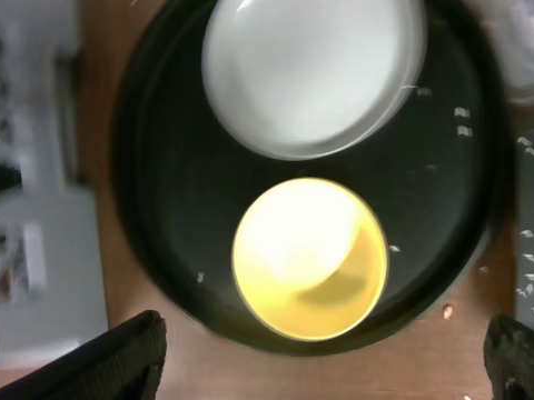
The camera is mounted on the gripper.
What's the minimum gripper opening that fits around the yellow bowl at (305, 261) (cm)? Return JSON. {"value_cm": 12.4}
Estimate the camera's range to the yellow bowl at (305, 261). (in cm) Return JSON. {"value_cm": 30.9}
